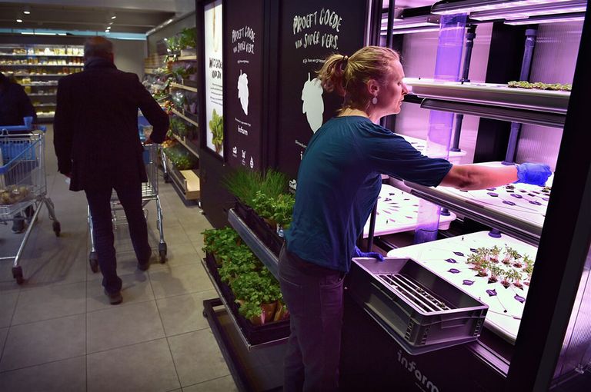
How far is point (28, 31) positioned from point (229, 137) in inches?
592

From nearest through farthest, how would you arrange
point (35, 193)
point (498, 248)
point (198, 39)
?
point (498, 248) → point (35, 193) → point (198, 39)

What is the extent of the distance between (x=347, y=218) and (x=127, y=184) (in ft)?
7.82

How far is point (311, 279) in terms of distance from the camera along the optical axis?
1.75m

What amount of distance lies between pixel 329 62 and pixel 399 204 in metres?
1.25

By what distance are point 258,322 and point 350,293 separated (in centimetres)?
77

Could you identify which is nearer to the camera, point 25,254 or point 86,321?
point 86,321

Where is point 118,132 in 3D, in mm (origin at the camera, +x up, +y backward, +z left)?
(469, -3338, 1309)

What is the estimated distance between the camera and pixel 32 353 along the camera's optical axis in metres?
2.91

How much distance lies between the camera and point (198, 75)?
5.14 m

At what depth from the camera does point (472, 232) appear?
2.43m

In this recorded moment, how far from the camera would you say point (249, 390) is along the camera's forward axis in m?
2.54

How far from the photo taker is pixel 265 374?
2.81 meters

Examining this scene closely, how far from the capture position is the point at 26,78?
1514 cm

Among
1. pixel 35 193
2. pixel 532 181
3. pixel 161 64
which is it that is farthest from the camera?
pixel 161 64

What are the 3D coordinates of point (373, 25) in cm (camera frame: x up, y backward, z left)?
(78, -208, -36)

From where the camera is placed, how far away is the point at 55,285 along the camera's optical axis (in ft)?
12.5

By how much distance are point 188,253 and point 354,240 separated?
3.12 meters

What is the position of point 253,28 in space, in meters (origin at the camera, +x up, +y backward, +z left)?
(1.31, -3.54, 0.33)

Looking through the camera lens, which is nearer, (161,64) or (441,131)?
(441,131)

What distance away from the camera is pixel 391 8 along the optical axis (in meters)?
1.90

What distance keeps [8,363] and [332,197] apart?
97.8 inches
